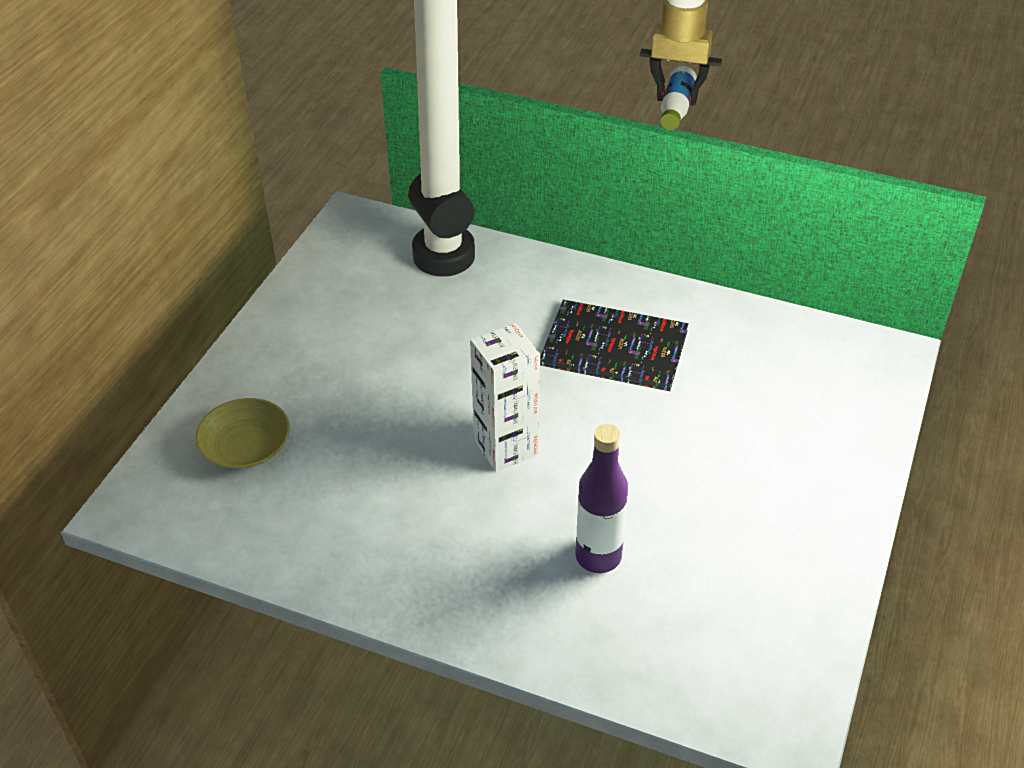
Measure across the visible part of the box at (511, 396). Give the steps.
Physical span ~ 9.0 cm
Edge pixels: (472, 398), (538, 396)
Span in the image = sqrt((538 - 472)**2 + (398 - 396)**2) = 66 px
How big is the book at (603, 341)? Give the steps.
Physical span ~ 19.6 cm
Edge pixels: (550, 331), (679, 357)
Span in the image = sqrt((679 - 550)**2 + (357 - 331)**2) = 132 px
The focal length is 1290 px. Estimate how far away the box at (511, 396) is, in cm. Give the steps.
Depth = focal length * physical span / span in the image = 1290 * 9.0 / 66 = 175.9 cm
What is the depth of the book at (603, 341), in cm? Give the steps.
Depth = focal length * physical span / span in the image = 1290 * 19.6 / 132 = 191.5 cm
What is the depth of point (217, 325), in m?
2.25
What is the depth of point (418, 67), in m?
1.81
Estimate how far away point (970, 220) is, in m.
2.02
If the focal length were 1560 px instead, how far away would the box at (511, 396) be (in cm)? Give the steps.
Depth = focal length * physical span / span in the image = 1560 * 9.0 / 66 = 212.7 cm
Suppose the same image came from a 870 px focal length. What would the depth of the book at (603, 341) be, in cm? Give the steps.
Depth = focal length * physical span / span in the image = 870 * 19.6 / 132 = 129.2 cm
